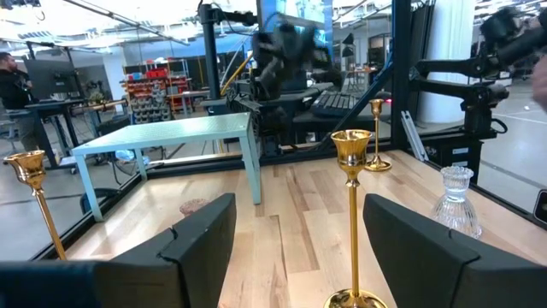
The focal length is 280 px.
Q: 4 cm forward along the gripper axis — would that still leave it short of the tall gold holder at (350, 139)?
A: yes
Q: The tall gold holder at (350, 139), left of the hand or right of it?
A: right
